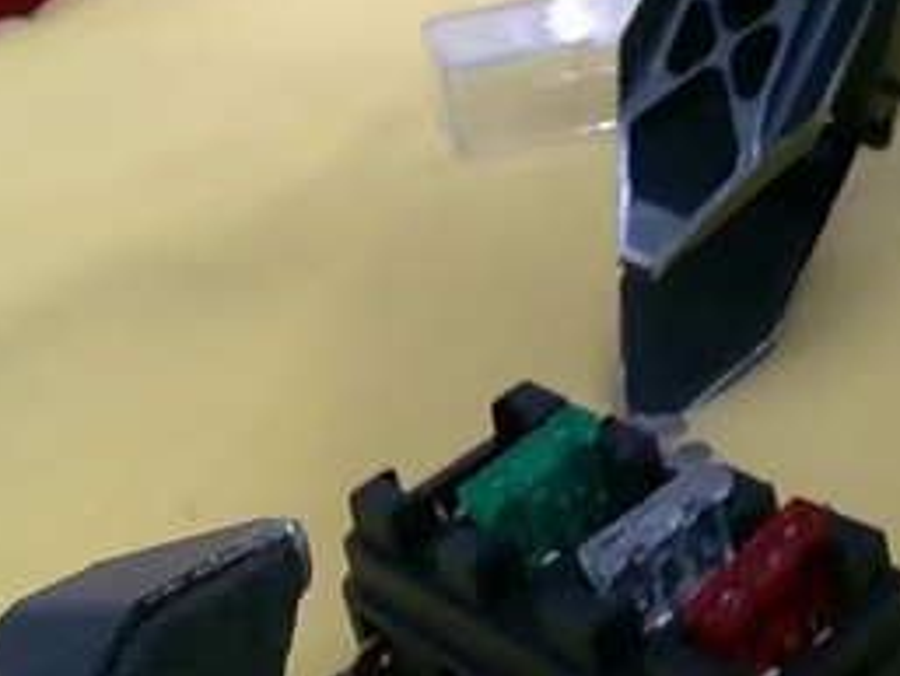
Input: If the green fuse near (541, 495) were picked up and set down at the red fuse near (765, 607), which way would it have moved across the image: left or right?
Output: right
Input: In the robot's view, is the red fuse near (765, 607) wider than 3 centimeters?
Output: nope
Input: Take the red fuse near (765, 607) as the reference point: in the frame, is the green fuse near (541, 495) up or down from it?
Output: up
